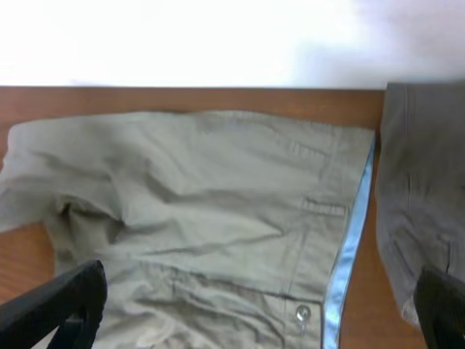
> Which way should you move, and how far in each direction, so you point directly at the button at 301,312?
Right: 4.3 cm; down: 20.6 cm
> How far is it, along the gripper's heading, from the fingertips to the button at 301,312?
About 17.4 cm
